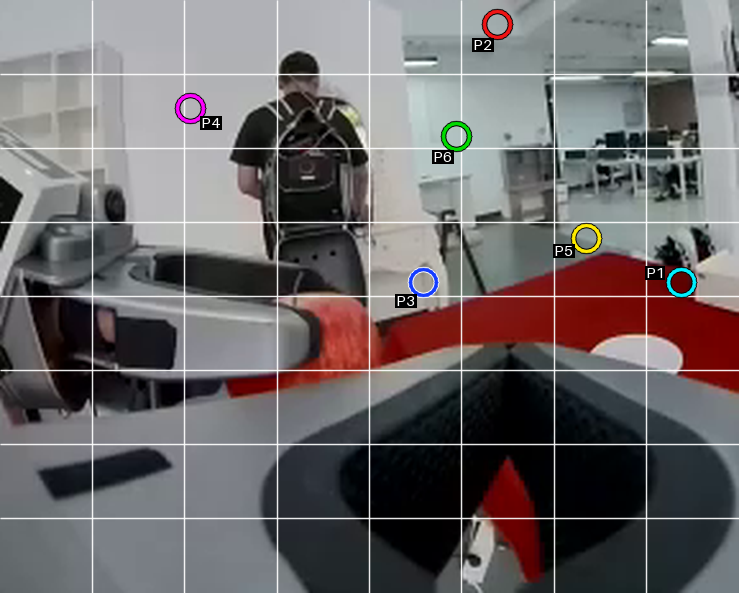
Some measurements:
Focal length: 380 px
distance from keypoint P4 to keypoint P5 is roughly 12.8 feet
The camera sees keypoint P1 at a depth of 2.4 feet.
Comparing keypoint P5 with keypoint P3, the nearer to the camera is keypoint P3.
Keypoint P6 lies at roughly 16.3 feet from the camera.
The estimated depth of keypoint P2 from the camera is 11.0 feet.
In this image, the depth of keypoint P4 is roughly 5.3 feet.
